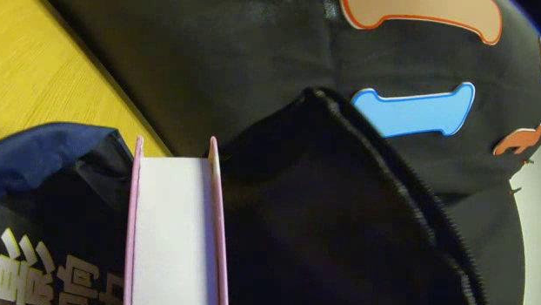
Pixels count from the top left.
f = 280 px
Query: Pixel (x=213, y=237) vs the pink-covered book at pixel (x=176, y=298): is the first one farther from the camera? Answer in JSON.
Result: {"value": true}
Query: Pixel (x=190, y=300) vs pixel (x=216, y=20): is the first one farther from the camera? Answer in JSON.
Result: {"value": false}
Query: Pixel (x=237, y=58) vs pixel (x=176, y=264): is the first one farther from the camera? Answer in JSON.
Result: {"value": true}
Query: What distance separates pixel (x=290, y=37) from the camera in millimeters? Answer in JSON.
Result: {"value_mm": 307}
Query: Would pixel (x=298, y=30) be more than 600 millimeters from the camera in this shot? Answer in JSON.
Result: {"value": false}
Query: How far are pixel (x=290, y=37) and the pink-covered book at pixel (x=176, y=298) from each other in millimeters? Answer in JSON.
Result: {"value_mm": 315}
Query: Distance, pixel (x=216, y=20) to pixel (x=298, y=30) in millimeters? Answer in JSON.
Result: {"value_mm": 93}
